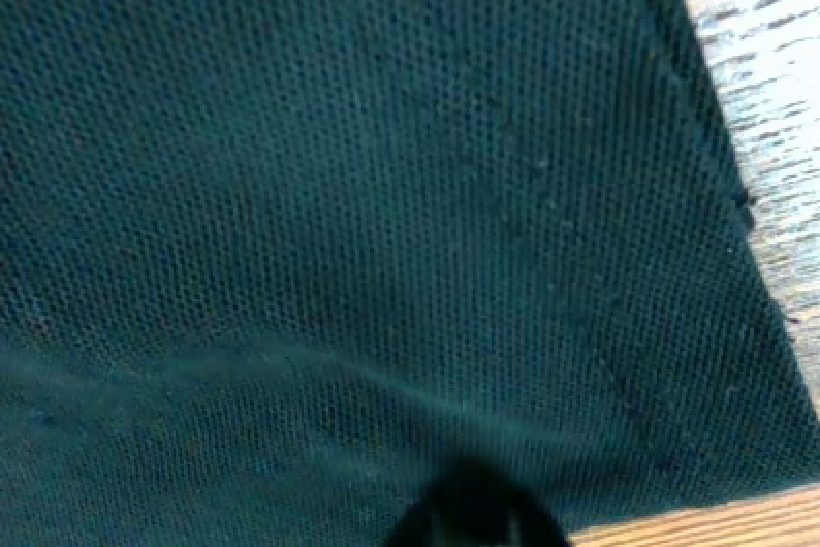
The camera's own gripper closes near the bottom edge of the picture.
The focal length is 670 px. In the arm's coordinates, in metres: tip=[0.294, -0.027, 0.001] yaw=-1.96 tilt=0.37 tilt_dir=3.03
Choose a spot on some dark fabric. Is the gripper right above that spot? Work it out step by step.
Dark fabric: at (292, 238)
Spot straight below the gripper: (485, 503)
Error right in the picture ~ -0.019 m
Error up in the picture ~ 0.048 m
Picture right, in the arm's axes = (cos(yaw), sin(yaw)) = (cos(-1.96), sin(-1.96)) = (-0.379, -0.925)
Picture up, in the arm's axes = (-sin(yaw), cos(yaw)) = (0.925, -0.379)
Move = error right * picture right + error up * picture up = -0.019 * (-0.379, -0.925) + 0.048 * (0.925, -0.379) = (0.052, -0.001) m
Goal = tip + move = (0.294, -0.027) + (0.052, -0.001) = (0.346, -0.028) m
Length of the move = sqrt(0.052**2 + (-0.001)**2) = 0.052 m
Lined up (within 0.02 m)? 0.052 >= 0.02, so no
